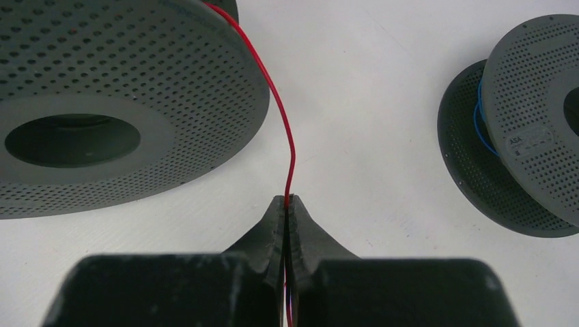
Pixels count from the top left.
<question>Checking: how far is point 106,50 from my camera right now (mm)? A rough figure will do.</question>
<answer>108 mm</answer>
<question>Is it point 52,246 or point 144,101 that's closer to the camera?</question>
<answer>point 144,101</answer>
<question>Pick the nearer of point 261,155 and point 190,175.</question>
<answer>point 190,175</answer>
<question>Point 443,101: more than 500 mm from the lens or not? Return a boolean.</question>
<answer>false</answer>
